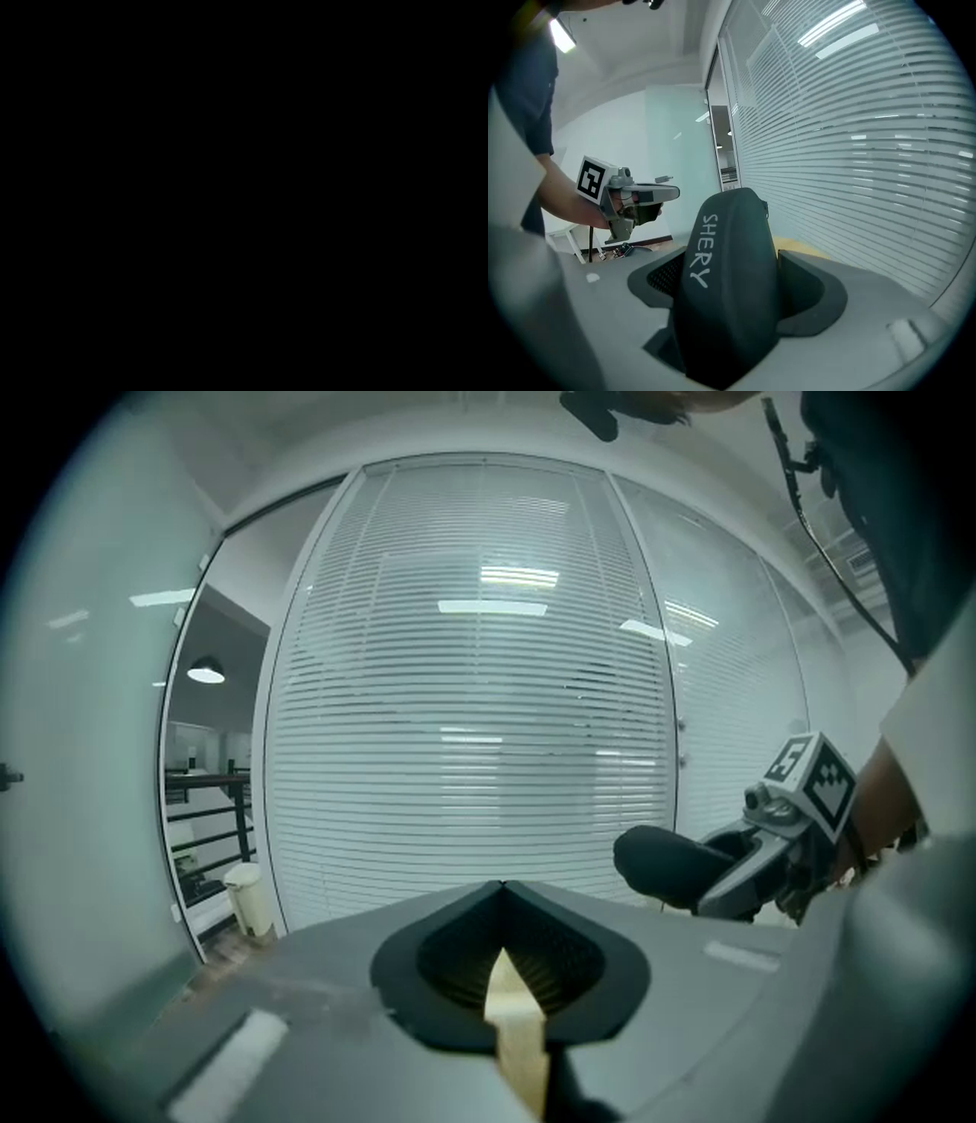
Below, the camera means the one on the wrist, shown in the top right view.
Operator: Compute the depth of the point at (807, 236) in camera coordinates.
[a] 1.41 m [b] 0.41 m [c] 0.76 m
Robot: [b]
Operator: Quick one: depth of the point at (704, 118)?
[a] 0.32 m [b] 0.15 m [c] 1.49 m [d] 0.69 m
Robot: [c]
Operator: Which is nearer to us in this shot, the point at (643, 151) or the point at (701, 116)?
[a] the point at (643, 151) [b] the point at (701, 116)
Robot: [a]
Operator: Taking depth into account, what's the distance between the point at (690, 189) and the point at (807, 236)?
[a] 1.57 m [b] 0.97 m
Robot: [a]
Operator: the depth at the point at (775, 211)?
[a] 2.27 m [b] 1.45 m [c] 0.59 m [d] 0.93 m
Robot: [c]
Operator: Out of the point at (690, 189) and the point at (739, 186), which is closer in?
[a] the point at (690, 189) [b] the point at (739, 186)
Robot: [b]
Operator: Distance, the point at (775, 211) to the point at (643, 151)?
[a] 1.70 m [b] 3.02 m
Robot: [a]
